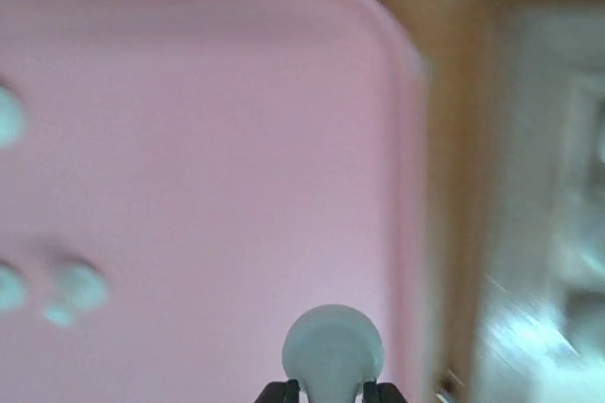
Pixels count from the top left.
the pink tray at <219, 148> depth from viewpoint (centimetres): 17.0
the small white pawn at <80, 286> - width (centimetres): 1.6
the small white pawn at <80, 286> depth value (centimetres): 17.7
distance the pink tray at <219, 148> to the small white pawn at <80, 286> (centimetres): 6.7
